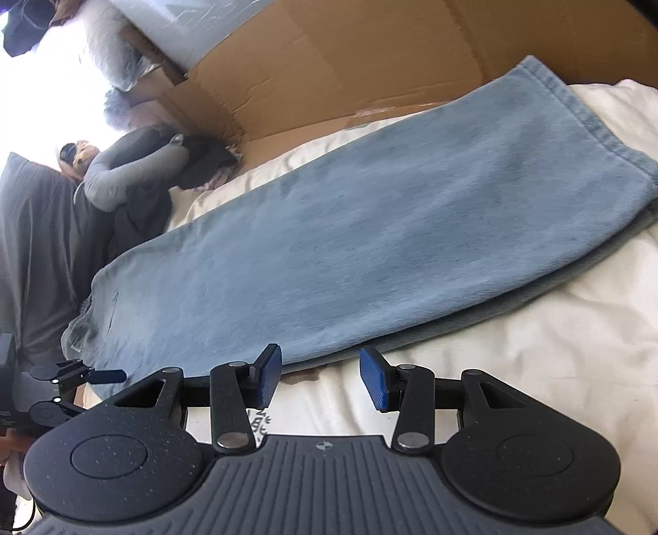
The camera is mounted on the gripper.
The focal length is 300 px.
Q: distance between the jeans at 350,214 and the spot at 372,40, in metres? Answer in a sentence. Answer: As the crow flies, the jeans at 350,214 to the spot at 372,40 is 0.237 metres.
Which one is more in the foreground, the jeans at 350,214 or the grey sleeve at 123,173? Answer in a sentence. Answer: Depth-wise, of the jeans at 350,214 and the grey sleeve at 123,173, the nearer is the jeans.
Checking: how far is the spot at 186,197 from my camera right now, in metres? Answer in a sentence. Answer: Looking through the camera, the spot at 186,197 is about 0.503 metres away.
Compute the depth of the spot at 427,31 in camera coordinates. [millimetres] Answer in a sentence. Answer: Seen from the camera, the spot at 427,31 lies at a depth of 236 millimetres.
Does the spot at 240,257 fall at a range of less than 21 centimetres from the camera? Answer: No
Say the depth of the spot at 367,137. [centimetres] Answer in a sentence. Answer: Seen from the camera, the spot at 367,137 lies at a depth of 31.0 centimetres.
